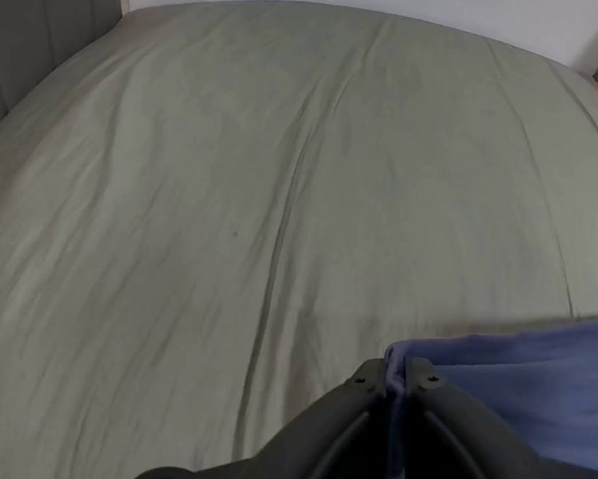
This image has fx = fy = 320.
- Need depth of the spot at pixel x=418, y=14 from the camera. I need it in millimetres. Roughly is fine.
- 695 mm
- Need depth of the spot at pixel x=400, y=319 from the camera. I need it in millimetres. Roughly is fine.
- 215 mm
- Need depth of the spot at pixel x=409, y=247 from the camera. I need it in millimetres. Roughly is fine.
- 252 mm
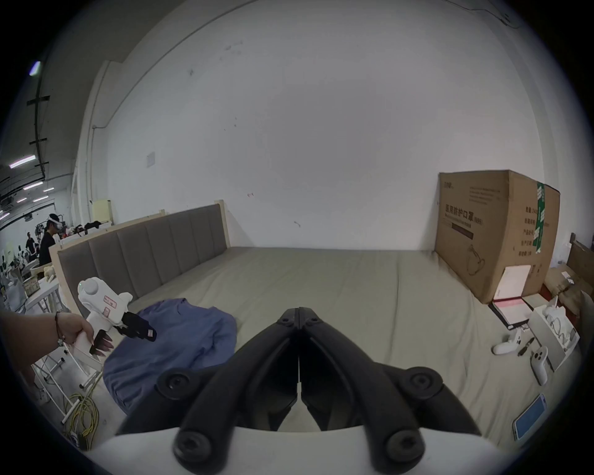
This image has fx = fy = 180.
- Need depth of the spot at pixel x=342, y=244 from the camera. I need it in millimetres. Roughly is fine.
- 1106 mm
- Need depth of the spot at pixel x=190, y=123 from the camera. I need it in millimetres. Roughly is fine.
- 1175 mm
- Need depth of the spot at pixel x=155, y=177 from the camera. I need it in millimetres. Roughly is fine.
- 1474 mm
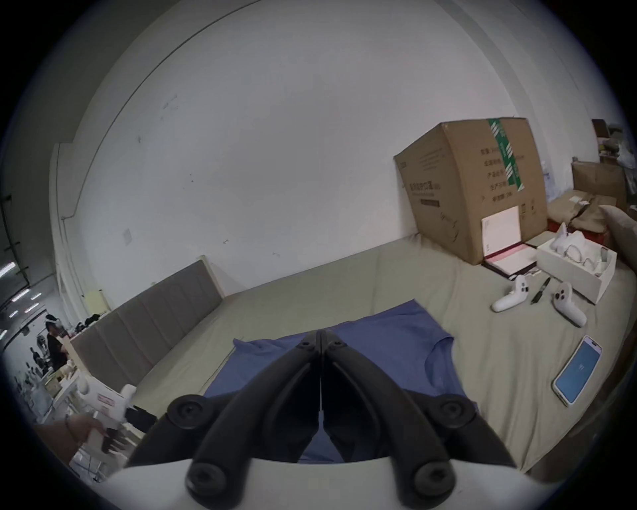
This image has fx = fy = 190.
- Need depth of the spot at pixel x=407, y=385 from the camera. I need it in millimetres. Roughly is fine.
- 272 mm
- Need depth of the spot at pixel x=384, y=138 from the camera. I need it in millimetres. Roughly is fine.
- 956 mm
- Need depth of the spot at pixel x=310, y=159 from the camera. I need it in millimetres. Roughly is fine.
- 1048 mm
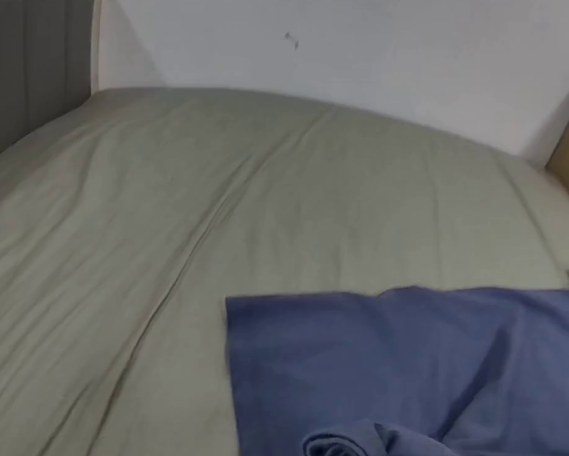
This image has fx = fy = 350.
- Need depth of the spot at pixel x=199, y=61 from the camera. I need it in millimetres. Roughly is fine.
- 975 mm
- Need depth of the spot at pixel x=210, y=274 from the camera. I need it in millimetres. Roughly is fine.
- 330 mm
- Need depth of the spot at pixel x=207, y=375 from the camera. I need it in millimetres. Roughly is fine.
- 237 mm
